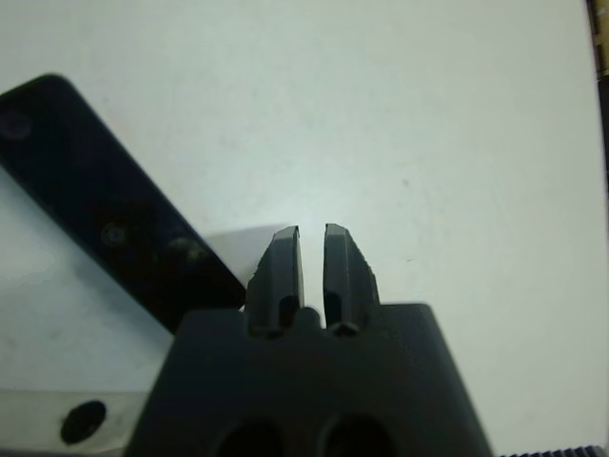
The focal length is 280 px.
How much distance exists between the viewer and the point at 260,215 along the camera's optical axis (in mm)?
124

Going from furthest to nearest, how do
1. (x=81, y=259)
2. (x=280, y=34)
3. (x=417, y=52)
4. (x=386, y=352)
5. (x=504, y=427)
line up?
(x=504, y=427) > (x=417, y=52) > (x=280, y=34) > (x=81, y=259) > (x=386, y=352)

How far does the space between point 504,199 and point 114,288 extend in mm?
277

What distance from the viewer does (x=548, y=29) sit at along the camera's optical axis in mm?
288

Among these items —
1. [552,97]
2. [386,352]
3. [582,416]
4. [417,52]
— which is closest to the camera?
[386,352]

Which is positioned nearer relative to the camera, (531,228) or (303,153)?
(303,153)

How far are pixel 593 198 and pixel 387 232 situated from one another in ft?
1.314

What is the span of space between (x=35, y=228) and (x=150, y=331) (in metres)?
0.049

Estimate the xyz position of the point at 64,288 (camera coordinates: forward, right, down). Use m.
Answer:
(0.090, -0.081, 0.014)

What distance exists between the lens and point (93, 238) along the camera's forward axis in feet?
0.276

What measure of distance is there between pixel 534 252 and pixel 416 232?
0.180 m

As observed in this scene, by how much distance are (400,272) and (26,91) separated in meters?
0.175

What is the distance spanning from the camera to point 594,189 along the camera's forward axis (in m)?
0.378

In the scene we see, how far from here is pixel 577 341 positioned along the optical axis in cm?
36.5

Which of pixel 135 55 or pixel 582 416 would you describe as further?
pixel 582 416

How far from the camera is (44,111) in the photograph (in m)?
0.076

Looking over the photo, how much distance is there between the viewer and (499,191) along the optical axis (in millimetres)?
235

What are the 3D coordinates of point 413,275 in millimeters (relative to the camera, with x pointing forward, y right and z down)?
(180, 63, 20)

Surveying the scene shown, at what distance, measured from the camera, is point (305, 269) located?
138mm

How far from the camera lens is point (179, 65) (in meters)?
0.105

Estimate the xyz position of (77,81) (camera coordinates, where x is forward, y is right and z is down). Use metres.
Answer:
(0.089, -0.077, -0.053)

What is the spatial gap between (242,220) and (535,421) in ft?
1.254
